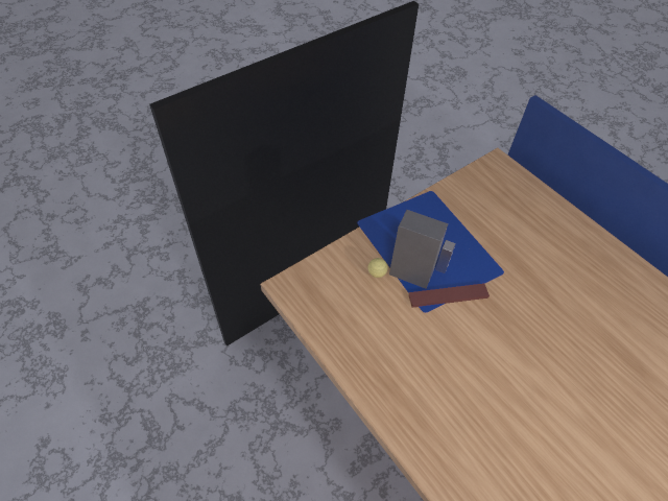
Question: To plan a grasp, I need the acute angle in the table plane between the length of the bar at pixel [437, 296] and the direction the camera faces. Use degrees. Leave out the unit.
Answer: 79

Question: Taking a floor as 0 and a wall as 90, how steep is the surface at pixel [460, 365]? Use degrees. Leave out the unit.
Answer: 0

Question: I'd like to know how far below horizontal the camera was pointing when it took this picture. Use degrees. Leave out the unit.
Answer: 54

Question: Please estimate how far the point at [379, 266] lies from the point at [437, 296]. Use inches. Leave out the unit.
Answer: 5.1

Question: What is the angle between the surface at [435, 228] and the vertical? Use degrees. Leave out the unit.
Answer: 90

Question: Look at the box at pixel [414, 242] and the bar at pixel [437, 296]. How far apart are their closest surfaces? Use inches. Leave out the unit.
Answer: 0.3

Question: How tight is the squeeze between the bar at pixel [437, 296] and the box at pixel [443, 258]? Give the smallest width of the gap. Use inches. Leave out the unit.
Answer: 1.5

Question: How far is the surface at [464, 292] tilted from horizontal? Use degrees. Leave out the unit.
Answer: 2

